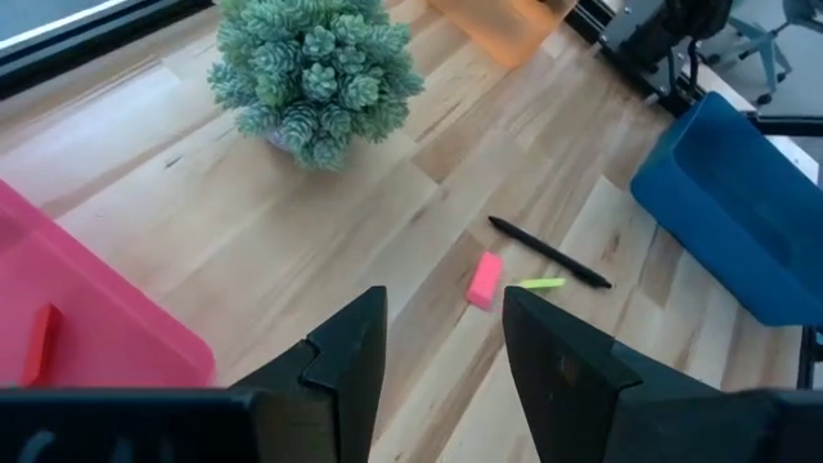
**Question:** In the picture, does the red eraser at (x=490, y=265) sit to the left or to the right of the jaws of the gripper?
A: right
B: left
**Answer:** A

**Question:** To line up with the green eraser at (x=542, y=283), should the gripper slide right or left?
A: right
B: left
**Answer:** A

